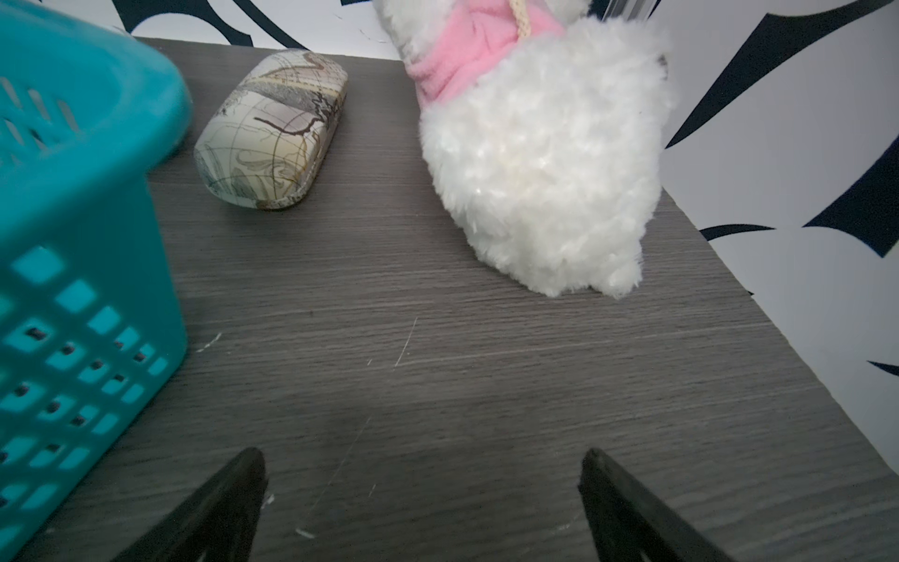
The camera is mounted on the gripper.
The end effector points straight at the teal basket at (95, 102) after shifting 9.2 cm left and 9.1 cm up.
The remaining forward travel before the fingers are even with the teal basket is 3.3 cm.
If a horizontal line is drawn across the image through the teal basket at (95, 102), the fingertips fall below it.
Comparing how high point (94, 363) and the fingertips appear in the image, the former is higher.
